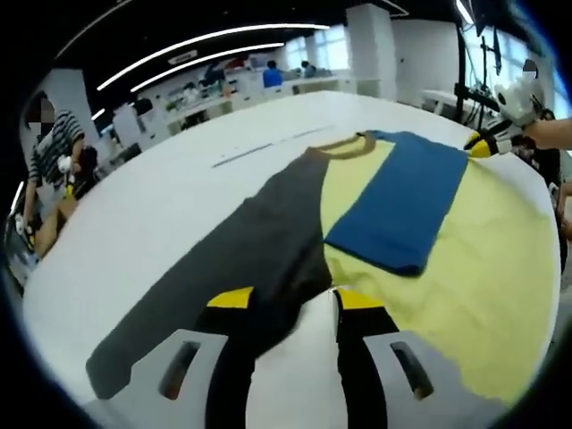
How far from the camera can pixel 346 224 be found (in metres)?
0.17

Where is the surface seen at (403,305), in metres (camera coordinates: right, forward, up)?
(0.079, 0.107, -0.067)

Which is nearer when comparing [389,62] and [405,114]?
[405,114]

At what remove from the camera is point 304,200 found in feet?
0.70

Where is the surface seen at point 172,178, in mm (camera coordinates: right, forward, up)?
(-258, 341, 71)

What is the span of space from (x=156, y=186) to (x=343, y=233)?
15.30 inches

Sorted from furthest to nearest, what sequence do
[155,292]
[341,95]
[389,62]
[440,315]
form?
[389,62], [341,95], [155,292], [440,315]

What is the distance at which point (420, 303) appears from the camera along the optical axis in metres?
0.10

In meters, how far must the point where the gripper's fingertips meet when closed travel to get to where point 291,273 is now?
0.02

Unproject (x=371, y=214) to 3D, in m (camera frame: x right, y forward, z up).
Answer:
(0.078, 0.179, -0.002)

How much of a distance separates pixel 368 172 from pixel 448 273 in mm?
164

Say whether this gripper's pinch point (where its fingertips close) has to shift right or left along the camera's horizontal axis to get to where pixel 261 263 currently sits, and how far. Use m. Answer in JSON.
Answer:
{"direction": "left", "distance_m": 0.025}

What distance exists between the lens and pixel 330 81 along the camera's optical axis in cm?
246.6

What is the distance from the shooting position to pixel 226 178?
286 millimetres

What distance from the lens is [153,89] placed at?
332.2 centimetres

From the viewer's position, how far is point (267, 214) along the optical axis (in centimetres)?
20.5

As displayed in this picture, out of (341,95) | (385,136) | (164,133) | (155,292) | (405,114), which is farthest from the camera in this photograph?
(164,133)

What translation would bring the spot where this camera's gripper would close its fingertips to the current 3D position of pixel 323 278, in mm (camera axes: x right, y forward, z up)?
(26, 14, -1)

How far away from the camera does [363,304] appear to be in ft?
0.29

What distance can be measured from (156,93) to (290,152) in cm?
584.0

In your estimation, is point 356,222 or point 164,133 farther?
point 164,133

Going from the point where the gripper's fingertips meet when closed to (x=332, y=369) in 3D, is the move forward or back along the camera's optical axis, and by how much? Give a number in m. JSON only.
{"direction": "back", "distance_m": 0.037}

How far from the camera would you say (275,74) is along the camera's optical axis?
2.00 meters

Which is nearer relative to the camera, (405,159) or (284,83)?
(405,159)

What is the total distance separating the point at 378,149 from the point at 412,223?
6.71 inches

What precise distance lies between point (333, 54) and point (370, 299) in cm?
540.1

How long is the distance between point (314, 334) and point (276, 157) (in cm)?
27.1
